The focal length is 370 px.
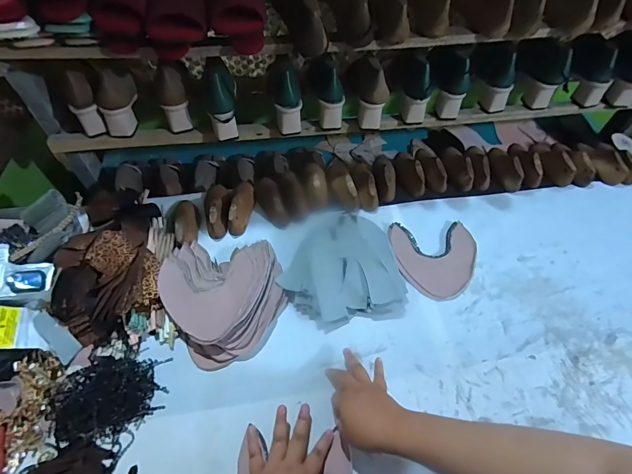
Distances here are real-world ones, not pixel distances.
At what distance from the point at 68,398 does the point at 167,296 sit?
0.20 m

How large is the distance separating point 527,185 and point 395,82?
386 millimetres

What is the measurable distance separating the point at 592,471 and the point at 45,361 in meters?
0.74

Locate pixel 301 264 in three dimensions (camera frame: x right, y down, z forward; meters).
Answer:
(-0.028, 0.051, 0.696)

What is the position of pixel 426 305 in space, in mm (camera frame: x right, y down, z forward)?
(208, 128, 696)

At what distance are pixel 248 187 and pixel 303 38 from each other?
0.33 meters

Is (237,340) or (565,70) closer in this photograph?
(237,340)

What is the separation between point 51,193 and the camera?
27.69 inches

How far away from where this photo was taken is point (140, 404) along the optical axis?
0.58 m

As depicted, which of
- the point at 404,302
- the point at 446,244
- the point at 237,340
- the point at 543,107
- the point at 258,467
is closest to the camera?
the point at 258,467

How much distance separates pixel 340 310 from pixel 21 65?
75.8 centimetres

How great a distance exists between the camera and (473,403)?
597 millimetres

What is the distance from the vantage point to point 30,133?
0.99 metres

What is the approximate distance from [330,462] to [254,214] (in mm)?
492

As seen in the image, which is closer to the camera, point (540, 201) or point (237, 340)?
point (237, 340)

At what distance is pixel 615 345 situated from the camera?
66.3cm

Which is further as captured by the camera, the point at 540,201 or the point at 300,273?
the point at 540,201

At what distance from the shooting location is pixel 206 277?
0.68 meters

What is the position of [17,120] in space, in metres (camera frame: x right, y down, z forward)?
(-0.763, -0.299, 0.950)

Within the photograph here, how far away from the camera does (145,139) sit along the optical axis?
30.77 inches

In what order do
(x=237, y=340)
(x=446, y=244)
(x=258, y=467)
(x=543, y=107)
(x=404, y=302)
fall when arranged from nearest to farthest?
(x=258, y=467) → (x=237, y=340) → (x=404, y=302) → (x=446, y=244) → (x=543, y=107)

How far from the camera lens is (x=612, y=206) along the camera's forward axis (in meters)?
0.87

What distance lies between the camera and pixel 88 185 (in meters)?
0.97
